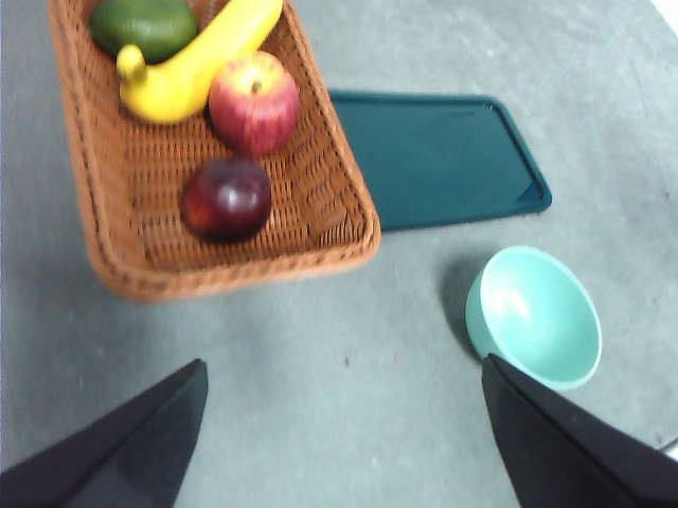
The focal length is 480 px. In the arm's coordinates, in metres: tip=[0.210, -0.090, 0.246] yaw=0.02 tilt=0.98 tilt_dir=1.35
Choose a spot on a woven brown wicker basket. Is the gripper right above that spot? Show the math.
Woven brown wicker basket: at (350, 239)
Where the gripper would land: (227, 489)
Offset right in the image ≈ 0.061 m
Offset up in the image ≈ 0.166 m
Image right, in the arm's axes = (cos(yaw), sin(yaw)) = (cos(0.02), sin(0.02)) = (1.000, 0.020)
Image up, in the arm's axes = (-sin(yaw), cos(yaw)) = (-0.020, 1.000)
Move = offset right * image right + offset up * image up = 0.061 * (1.000, 0.020) + 0.166 * (-0.020, 1.000) = (0.058, 0.167) m
Target = tip + move = (0.210, -0.090) + (0.058, 0.167) = (0.268, 0.077) m
Distance to move = sqrt(0.058^2 + 0.167^2) = 0.177 m
Lined up (within 0.02 m)? 0.177 >= 0.02, so no
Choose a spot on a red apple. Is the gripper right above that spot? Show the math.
Red apple: at (254, 103)
Where the gripper would land: (227, 489)
Offset right in the image ≈ -0.025 m, ignoring height (the point only appears right of the landing spot because of the viewpoint)
Offset up in the image ≈ 0.246 m
Image right, in the arm's axes = (cos(yaw), sin(yaw)) = (cos(0.02), sin(0.02)) = (1.000, 0.020)
Image up, in the arm's axes = (-sin(yaw), cos(yaw)) = (-0.020, 1.000)
Move = offset right * image right + offset up * image up = -0.025 * (1.000, 0.020) + 0.246 * (-0.020, 1.000) = (-0.030, 0.245) m
Target = tip + move = (0.210, -0.090) + (-0.030, 0.245) = (0.180, 0.155) m
Distance to move = sqrt((-0.030)^2 + 0.245^2) = 0.247 m
Lined up (within 0.02 m)? 0.247 >= 0.02, so no
